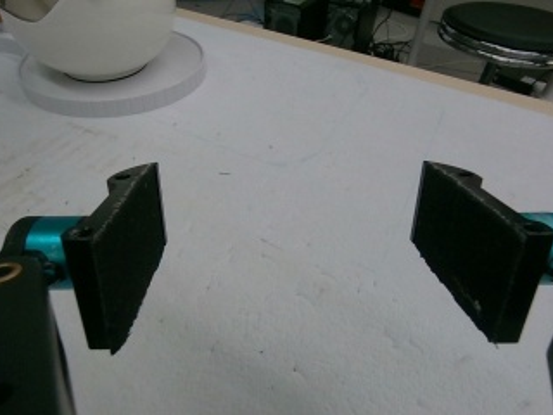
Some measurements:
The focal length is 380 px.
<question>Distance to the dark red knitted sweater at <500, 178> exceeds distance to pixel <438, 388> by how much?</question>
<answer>This image doesn't seem to have a dark red knitted sweater in it.</answer>
<question>Can you see a bowl? Yes or no?</question>
<answer>yes</answer>
